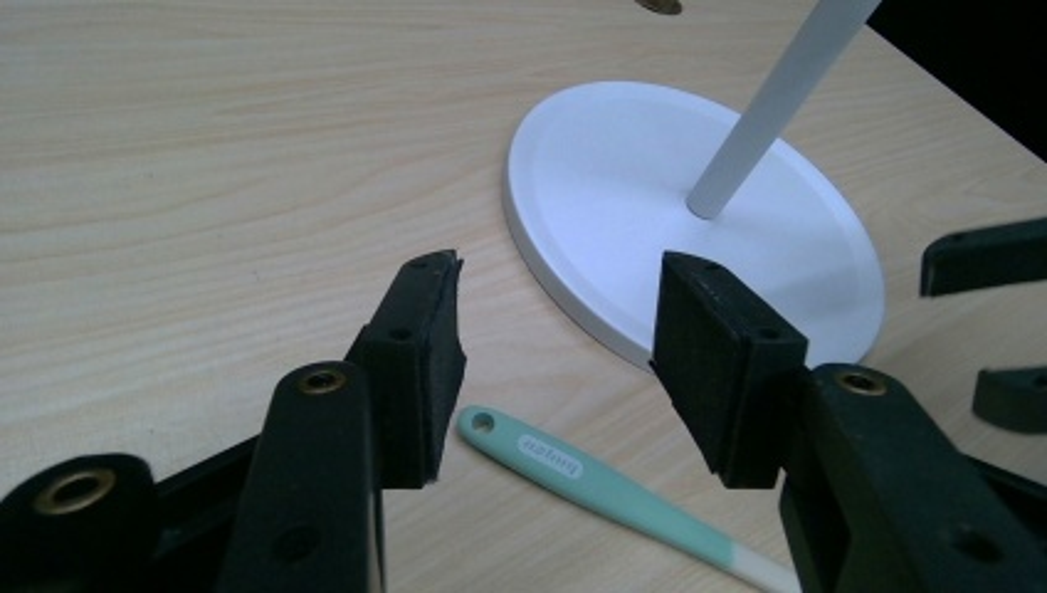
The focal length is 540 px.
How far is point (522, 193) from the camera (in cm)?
25.3
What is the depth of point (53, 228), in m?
0.198
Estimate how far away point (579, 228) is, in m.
0.250
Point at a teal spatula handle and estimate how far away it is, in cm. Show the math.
Position in the image: (561, 468)
Opposite edges: (619, 521), (637, 486)
Size in the image = sqrt((637 - 619)^2 + (521 - 486)^2) = 39 px
True size: about 1.3 cm
Distance from the camera = focal length * true size / size in the image = 540 * 1.3 / 39 = 18.0 cm
